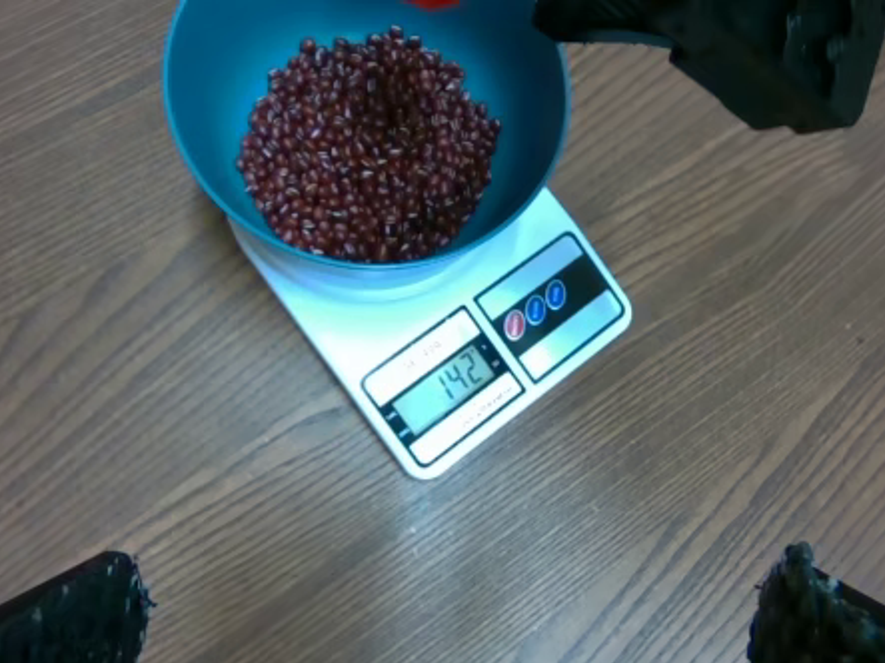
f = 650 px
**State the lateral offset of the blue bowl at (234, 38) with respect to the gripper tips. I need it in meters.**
0.103 meters left.

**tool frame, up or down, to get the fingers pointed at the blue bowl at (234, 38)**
Go up.

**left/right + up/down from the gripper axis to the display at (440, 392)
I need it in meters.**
Move 0.011 meters left and 0.087 meters down.

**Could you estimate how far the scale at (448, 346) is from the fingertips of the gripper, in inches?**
9.5 inches from the fingertips.

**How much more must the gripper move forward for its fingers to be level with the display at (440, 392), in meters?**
Estimated 0.219 meters.

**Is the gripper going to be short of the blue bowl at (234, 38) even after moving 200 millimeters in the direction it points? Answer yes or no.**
Yes

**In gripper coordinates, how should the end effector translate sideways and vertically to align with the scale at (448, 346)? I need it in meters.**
The gripper should go 0.007 meters left and 0.067 meters down.

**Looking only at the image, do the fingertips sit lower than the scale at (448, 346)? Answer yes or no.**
Yes.

